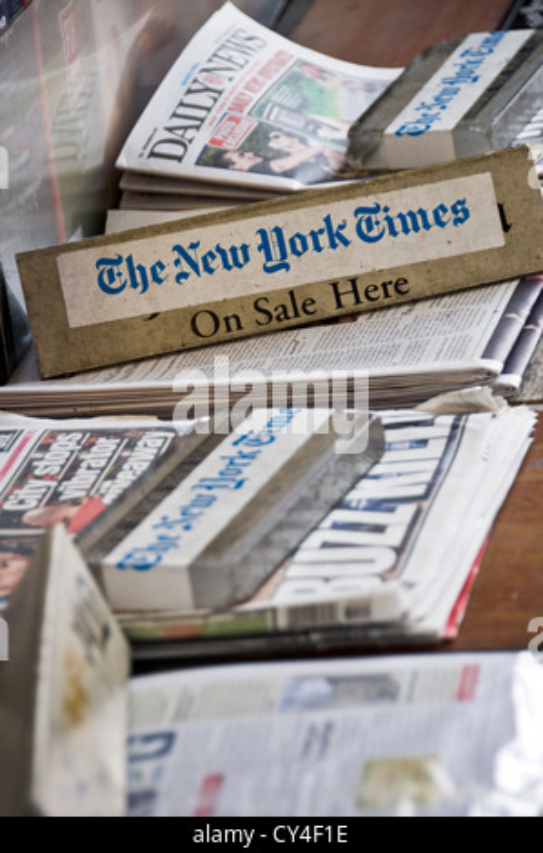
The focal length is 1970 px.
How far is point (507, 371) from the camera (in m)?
1.634
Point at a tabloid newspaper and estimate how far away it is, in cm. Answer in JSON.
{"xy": [375, 549], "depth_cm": 138.0}
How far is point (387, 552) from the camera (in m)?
1.370
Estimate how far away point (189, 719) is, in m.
1.246
